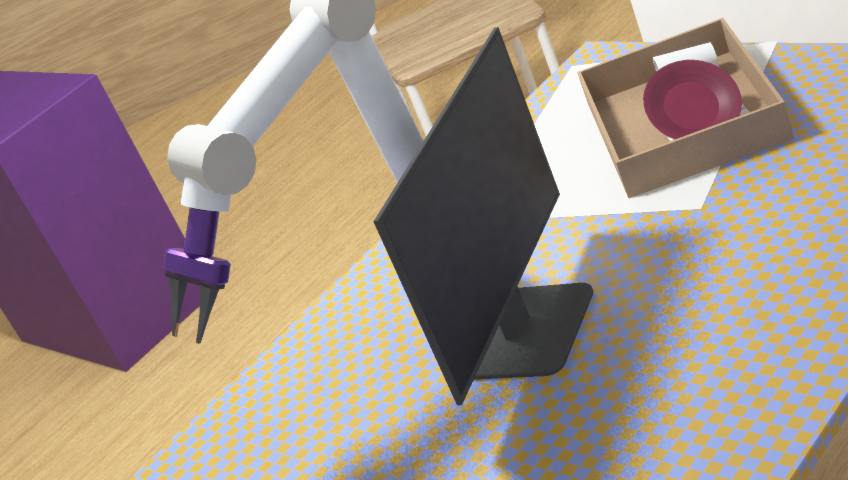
The real width of the plate at <690, 97> is roughly 0.17 m.
Depth comparison of the plate at <690, 97> and the monitor at <481, 234>: the farther is the plate.
